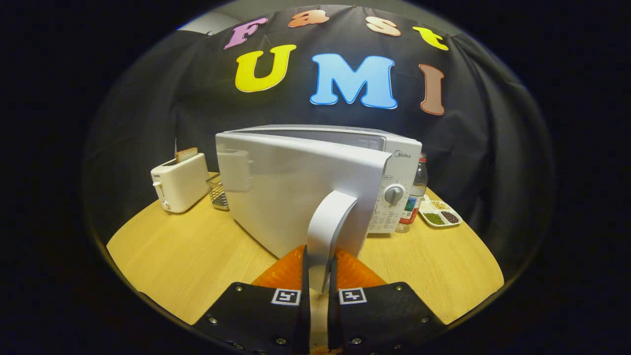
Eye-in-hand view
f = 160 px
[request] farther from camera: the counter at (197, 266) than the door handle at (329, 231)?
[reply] yes
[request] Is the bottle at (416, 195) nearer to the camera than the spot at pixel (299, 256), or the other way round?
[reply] spot at pixel (299, 256)
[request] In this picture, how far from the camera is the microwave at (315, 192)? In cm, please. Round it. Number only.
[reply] 13
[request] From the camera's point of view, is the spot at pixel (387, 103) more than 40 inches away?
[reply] no
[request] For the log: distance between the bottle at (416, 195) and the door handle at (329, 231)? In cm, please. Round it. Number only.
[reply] 28
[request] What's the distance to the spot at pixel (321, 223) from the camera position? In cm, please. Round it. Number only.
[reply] 10
